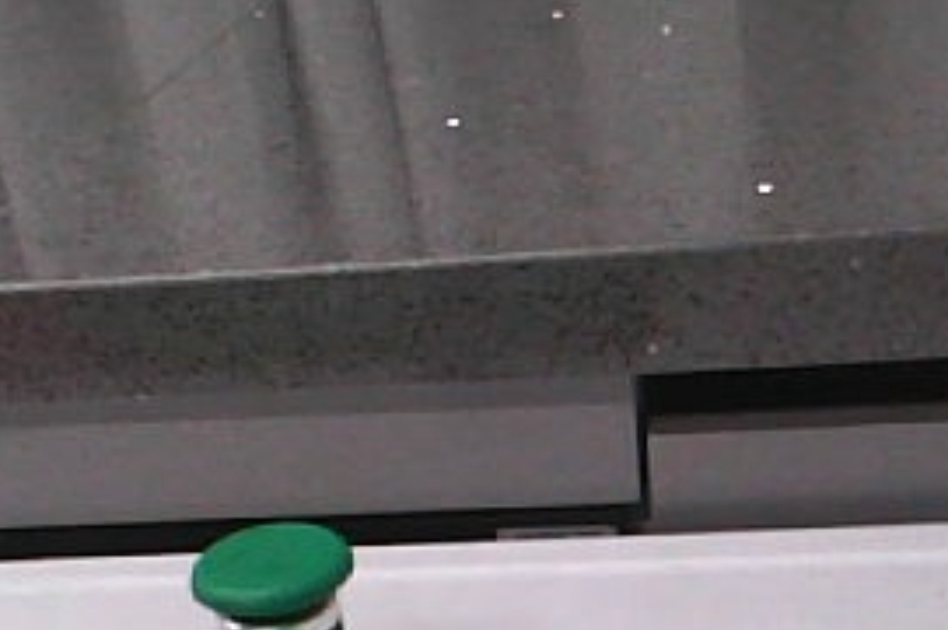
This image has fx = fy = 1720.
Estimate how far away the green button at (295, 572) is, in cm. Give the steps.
Physical span ≈ 3.7 cm
Endpoints: (194, 572), (351, 572)
Apparent span = 351 − 194 = 157 px
Depth = focal length × physical span / apparent span = 1720 × 3.7 / 157 = 40.5 cm
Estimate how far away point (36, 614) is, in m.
0.56
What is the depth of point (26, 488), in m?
0.58
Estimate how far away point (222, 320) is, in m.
0.53
